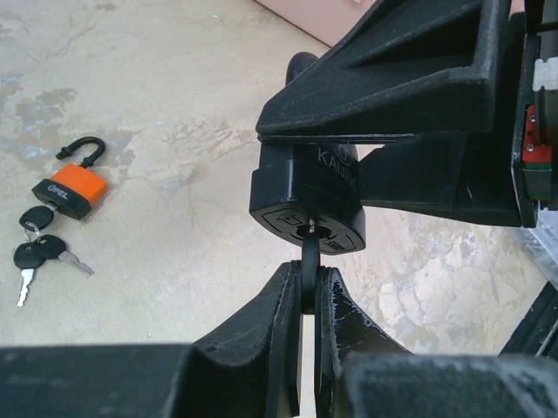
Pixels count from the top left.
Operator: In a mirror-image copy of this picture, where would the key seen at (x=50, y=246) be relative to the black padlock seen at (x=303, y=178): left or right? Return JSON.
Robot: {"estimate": "right"}
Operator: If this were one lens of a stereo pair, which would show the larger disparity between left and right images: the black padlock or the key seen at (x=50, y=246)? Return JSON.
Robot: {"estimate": "the black padlock"}
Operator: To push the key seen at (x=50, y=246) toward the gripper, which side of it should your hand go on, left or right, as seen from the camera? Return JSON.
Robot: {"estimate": "left"}
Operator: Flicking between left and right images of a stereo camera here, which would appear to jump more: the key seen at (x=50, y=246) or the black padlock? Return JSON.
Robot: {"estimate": "the black padlock"}
